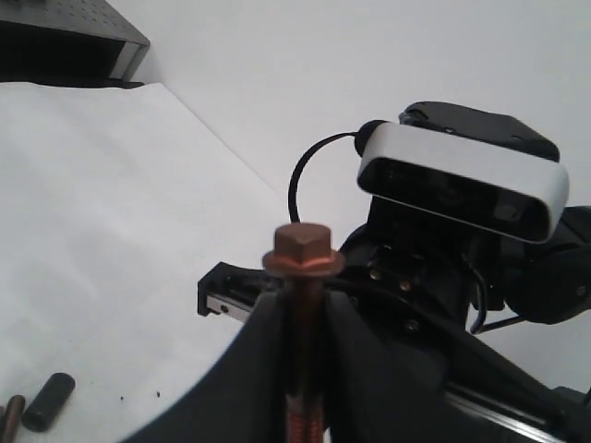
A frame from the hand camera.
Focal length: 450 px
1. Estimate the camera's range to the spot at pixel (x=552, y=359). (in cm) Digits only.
70.1
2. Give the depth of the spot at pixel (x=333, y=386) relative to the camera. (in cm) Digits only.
9.2
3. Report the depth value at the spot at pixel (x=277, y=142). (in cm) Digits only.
79.7
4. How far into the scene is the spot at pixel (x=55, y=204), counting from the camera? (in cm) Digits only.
44.4
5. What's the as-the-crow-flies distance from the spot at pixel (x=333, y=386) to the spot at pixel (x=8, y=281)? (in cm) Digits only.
34.3
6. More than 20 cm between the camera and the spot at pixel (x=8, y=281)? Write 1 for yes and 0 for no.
1
